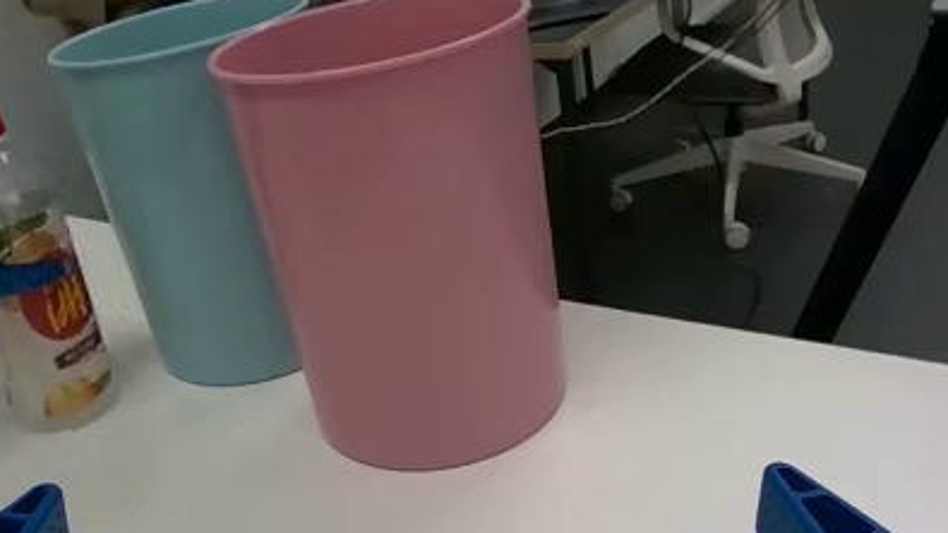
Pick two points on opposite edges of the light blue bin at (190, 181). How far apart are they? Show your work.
Real size ~ 24.7 cm
Edges: (180, 6), (180, 378)
Apparent size = 378 - 6 = 372 px
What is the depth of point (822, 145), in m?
2.68
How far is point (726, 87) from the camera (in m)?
2.13
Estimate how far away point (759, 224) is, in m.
2.37
